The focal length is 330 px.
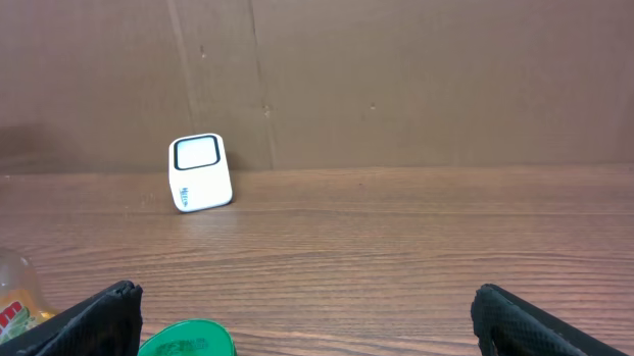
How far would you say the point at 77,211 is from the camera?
0.553m

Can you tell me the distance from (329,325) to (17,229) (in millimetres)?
526

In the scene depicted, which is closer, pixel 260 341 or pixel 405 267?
pixel 260 341

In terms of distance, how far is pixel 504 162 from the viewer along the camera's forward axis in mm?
588

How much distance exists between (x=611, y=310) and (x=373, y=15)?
0.470 meters

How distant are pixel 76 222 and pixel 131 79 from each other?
27.8 cm

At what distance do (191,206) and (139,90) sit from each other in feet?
0.911

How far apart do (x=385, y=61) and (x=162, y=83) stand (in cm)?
40.6

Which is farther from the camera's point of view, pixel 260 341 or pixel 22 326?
pixel 260 341

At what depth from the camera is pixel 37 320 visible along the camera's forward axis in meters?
0.237

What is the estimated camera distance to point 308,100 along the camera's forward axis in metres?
0.589

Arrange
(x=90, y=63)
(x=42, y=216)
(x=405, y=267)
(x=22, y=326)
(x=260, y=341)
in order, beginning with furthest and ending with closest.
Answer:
(x=90, y=63) → (x=42, y=216) → (x=405, y=267) → (x=260, y=341) → (x=22, y=326)

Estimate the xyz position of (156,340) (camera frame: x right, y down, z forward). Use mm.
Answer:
(-103, 104, 210)

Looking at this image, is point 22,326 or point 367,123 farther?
point 367,123

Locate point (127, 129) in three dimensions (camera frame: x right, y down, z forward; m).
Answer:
(-0.386, -0.099, 0.667)

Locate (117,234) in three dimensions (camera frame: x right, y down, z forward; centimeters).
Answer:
(-29.2, 8.2, 48.0)

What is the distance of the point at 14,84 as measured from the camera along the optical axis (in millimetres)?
660

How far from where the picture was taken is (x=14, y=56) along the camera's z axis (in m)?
0.635

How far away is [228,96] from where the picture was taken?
606 mm

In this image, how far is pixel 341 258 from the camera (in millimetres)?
398

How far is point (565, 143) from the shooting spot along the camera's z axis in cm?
56.0

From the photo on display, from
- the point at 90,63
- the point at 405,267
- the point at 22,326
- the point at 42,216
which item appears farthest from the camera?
the point at 90,63

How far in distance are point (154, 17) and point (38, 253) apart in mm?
411
